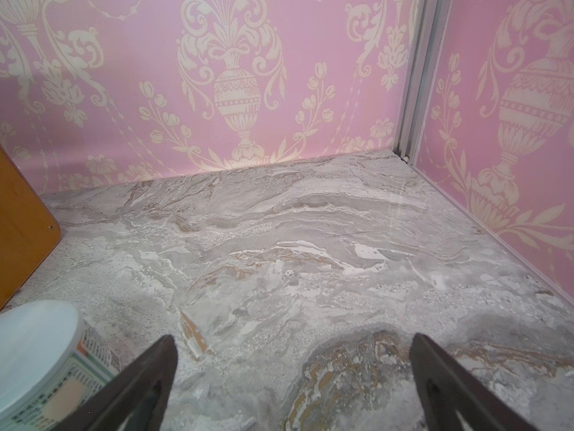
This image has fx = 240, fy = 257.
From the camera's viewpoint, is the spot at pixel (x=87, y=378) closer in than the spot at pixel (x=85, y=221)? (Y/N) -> Y
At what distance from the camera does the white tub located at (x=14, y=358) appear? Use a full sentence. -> The range from the camera to the white tub located at (x=14, y=358) is 0.13 m.
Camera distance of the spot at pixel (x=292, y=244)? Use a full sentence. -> The camera sees the spot at pixel (x=292, y=244) at a depth of 0.29 m.
